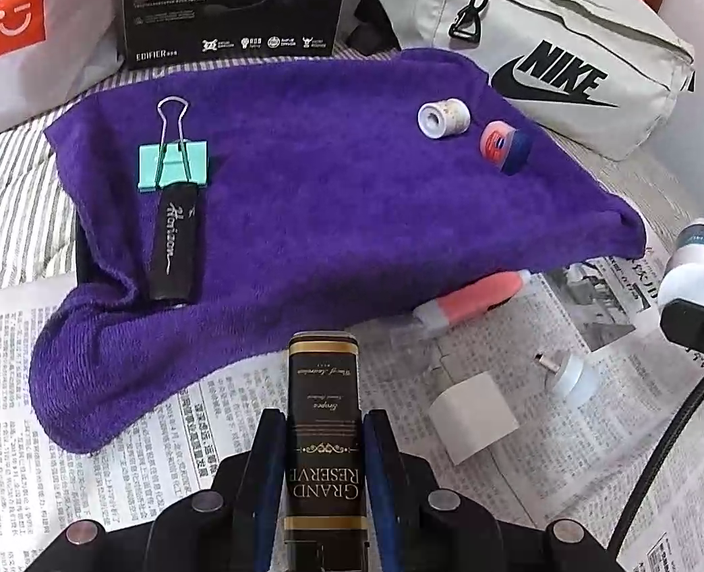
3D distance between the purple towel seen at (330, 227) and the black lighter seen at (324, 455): 14.2 cm.
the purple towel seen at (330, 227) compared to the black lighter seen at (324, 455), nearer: The black lighter.
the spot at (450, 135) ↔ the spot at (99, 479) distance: 32.4 cm.
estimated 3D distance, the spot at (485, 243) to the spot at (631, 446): 14.2 cm.
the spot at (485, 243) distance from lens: 19.8 cm.
